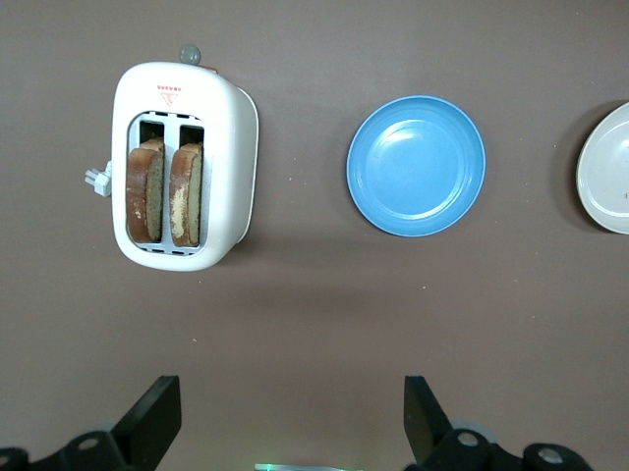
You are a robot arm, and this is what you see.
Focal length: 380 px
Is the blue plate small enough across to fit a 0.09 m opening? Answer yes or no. no
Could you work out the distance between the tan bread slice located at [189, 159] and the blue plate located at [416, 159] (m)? 0.326 m
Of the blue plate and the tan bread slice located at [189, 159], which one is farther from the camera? the blue plate
